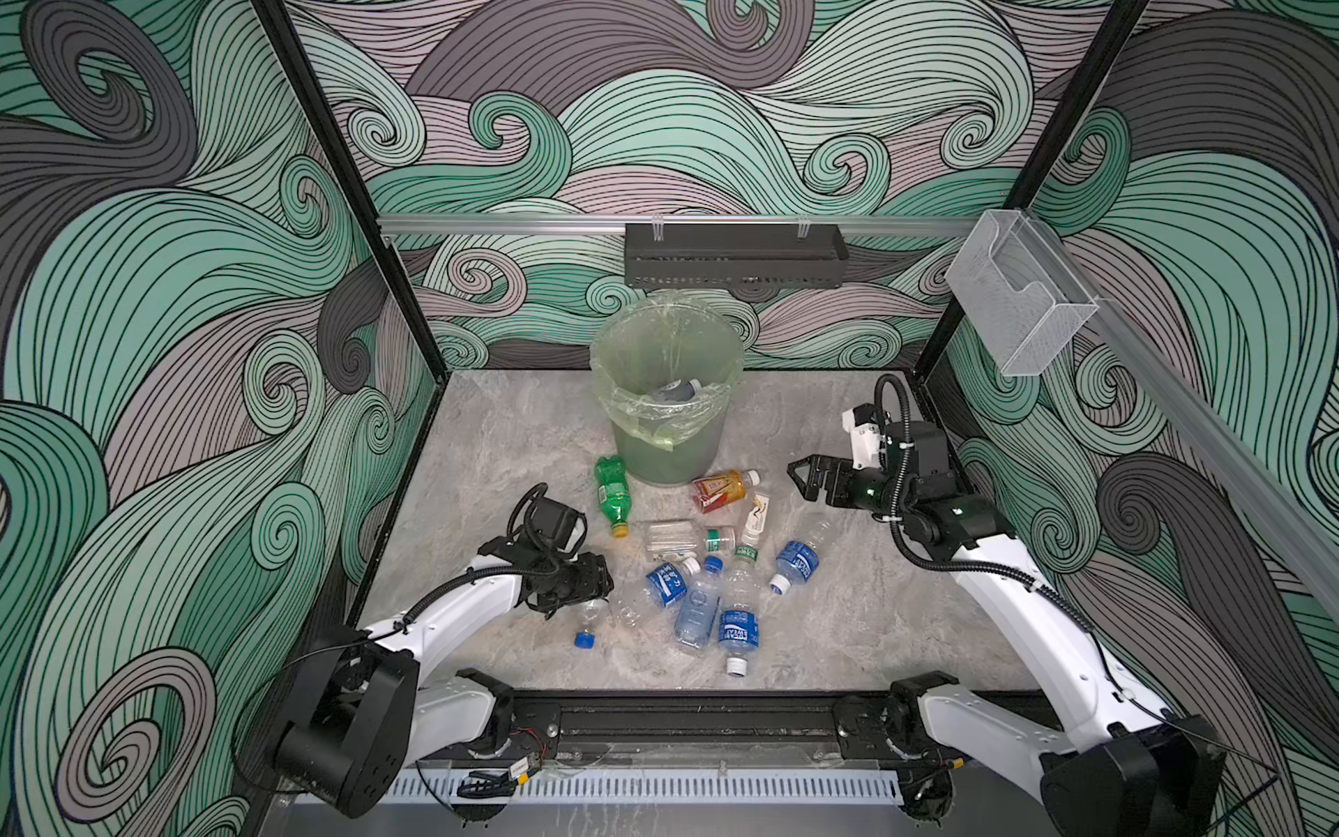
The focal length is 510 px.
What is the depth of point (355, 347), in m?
0.946
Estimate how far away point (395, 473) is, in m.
1.080
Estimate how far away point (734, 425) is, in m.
1.134
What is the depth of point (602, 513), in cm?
96.4
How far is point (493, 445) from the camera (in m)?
1.090
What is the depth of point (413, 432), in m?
1.166
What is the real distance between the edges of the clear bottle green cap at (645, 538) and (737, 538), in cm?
17.6
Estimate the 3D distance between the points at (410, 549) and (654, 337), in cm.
60.9
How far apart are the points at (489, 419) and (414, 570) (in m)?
0.355
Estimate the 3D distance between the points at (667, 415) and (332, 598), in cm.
66.2
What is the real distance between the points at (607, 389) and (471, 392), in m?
0.520
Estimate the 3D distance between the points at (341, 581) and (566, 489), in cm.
42.4
